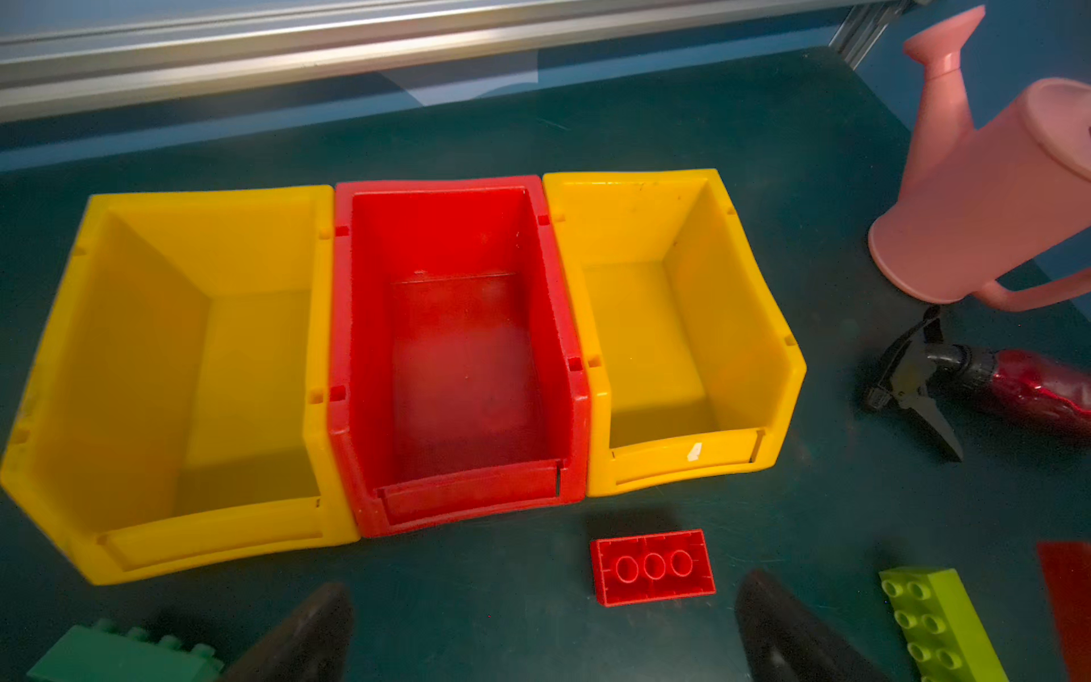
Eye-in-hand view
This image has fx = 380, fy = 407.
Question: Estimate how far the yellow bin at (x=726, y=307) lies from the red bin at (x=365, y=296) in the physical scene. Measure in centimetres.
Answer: approx 21.7 centimetres

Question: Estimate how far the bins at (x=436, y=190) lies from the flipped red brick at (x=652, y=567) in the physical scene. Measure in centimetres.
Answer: approx 24.2 centimetres

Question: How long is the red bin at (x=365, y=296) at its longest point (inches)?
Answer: Estimated 7.2 inches.

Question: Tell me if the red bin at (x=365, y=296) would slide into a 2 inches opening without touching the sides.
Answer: no

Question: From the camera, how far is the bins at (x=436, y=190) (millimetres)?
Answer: Close to 230 millimetres.

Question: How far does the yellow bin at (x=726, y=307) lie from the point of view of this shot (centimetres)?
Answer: Roughly 24.1 centimetres from the viewpoint.

